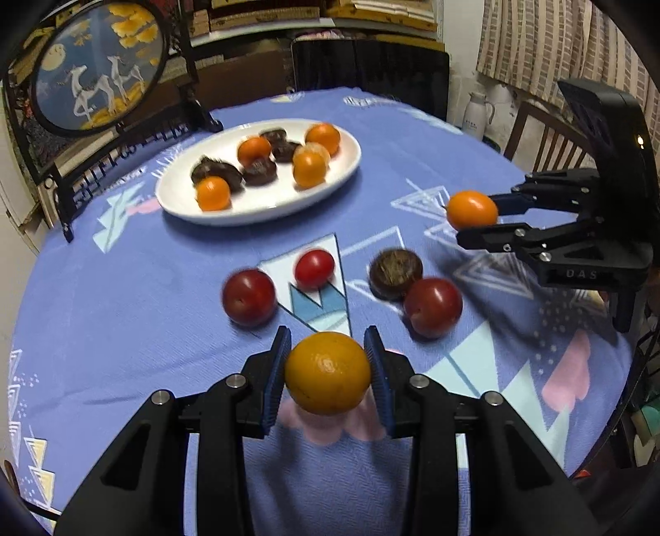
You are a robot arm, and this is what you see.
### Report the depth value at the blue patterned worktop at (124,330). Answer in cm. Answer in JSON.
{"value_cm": 16.8}

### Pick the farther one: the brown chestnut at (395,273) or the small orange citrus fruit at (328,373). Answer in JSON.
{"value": "brown chestnut"}

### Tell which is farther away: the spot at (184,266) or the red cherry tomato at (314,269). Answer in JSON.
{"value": "spot at (184,266)"}

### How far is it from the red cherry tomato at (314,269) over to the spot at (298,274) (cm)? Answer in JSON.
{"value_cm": 1.2}

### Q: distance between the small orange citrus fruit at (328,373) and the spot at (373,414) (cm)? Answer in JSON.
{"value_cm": 7.0}

